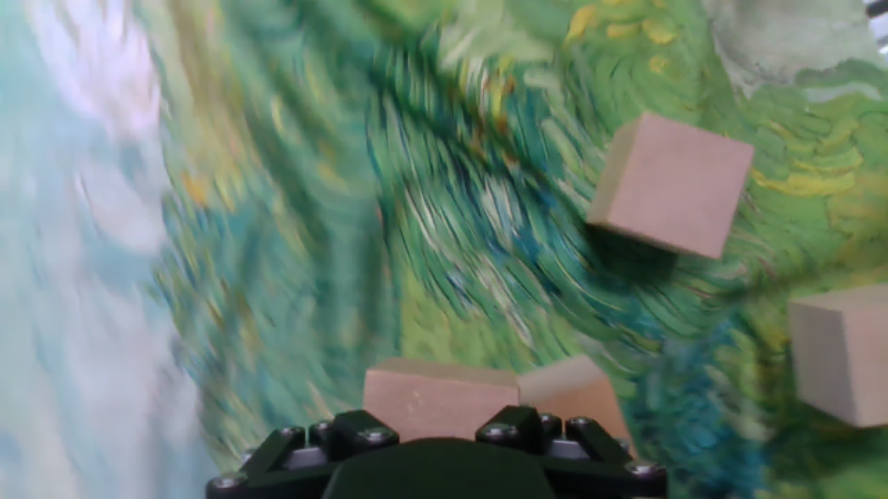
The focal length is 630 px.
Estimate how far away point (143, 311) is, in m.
0.370
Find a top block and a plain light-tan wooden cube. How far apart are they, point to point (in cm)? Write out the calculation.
Top block: pixel (676, 168), depth ≈ 30.3 cm
Plain light-tan wooden cube: pixel (840, 318), depth ≈ 31.0 cm
Offset in the image plane ≈ 11.0 cm
Depth offset = 31.0 − 30.3 = 0.7 cm
Total distance = √(offset in the image plane² + depth offset²) = √(11.0² + 0.7²) = 11.0 cm
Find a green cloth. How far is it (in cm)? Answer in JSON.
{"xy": [393, 125], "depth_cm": 36.3}
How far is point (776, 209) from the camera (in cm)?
35.7
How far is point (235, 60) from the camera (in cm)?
36.1
